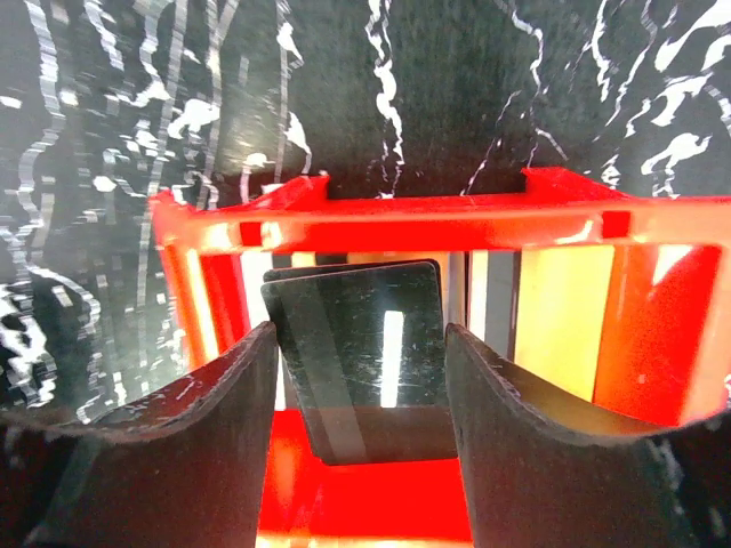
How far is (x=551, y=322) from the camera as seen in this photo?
0.171 meters

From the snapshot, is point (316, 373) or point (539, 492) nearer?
point (539, 492)

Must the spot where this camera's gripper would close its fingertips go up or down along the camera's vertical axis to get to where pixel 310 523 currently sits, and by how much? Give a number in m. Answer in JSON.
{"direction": "down", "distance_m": 0.067}

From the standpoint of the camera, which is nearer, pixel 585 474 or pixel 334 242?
pixel 585 474

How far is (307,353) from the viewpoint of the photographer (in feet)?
0.477

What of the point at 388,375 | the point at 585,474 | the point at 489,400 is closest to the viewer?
the point at 585,474

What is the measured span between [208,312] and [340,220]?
3.14 inches

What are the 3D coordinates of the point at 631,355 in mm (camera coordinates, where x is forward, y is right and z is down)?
(153, 90, 26)

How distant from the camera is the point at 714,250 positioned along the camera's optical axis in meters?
0.107

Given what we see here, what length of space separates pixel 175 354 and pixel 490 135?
7.07 inches

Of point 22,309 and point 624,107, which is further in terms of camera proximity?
point 22,309

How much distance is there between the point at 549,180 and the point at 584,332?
6.2 centimetres

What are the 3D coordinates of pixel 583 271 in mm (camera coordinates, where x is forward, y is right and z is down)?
(163, 78, -3)

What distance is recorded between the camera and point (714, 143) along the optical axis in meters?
0.167

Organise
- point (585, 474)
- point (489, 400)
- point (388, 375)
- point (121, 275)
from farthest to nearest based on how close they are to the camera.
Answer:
point (121, 275), point (388, 375), point (489, 400), point (585, 474)

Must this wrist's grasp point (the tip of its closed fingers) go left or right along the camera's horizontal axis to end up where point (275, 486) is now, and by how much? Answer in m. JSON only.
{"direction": "left", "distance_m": 0.035}

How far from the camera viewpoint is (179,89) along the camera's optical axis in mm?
179

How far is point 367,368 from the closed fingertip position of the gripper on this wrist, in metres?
0.010

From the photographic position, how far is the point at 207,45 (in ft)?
0.564

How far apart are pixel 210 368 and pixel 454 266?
3.77 inches

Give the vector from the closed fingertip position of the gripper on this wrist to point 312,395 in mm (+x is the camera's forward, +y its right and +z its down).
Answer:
(5, -18, 21)

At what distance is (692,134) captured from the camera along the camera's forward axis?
16.6 cm

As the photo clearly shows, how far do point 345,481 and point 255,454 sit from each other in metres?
0.075

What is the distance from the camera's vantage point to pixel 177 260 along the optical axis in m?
0.163

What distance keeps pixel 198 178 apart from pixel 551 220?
5.79 inches

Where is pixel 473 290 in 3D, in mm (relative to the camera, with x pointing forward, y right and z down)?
(168, 39, 4)

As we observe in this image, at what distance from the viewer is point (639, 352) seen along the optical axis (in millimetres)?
147
